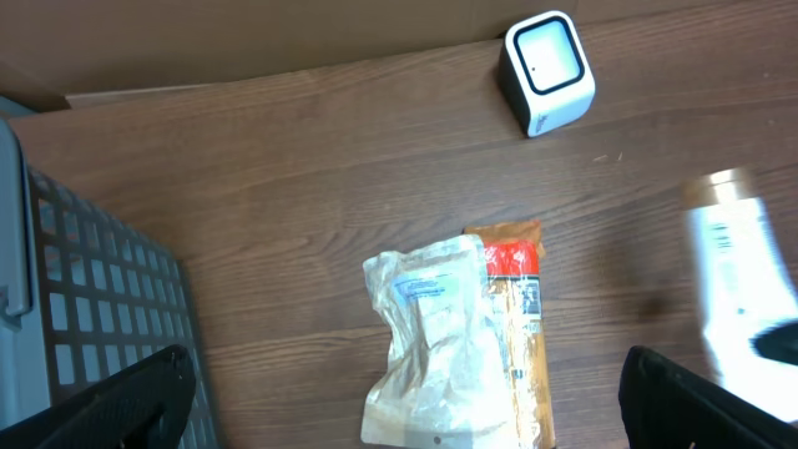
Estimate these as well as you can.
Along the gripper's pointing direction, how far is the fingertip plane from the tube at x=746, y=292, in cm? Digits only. 19.7
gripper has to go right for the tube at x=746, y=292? yep
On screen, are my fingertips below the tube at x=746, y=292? yep
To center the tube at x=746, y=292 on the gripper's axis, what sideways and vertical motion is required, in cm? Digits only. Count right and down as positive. [27.9, 11.8]
